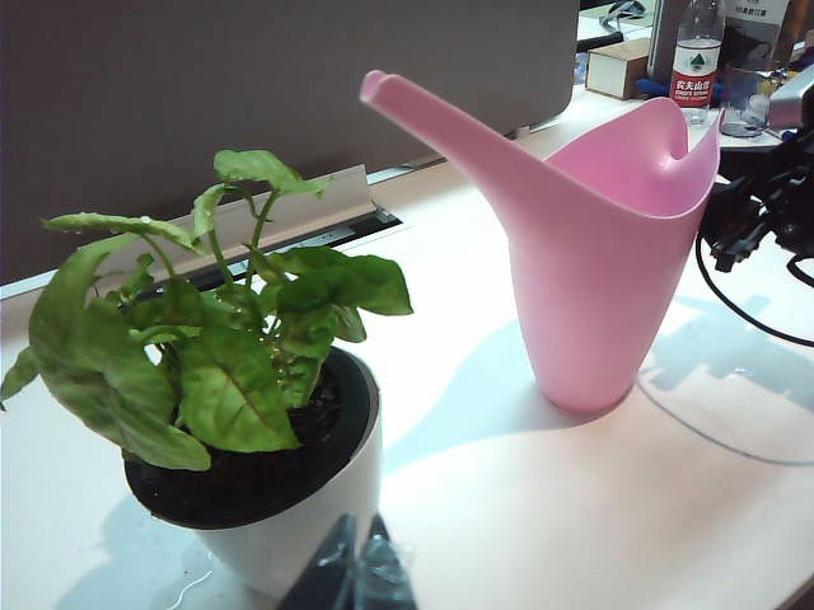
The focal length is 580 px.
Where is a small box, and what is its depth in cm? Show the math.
Pixel: (617, 64)
Edge pixels: (587, 65), (646, 69)
Size in pixels = √((646 − 587)² + (69 − 65)²) = 59 px
Physical size ≈ 11.6 cm
Distance from the camera = focal length × physical size ÷ size in pixels = 580 × 11.6 ÷ 59 = 114.0 cm
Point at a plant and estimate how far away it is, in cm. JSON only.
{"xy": [179, 371], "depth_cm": 24.1}
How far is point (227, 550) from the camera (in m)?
0.299
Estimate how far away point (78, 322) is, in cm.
17.4
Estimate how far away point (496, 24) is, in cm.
84.3
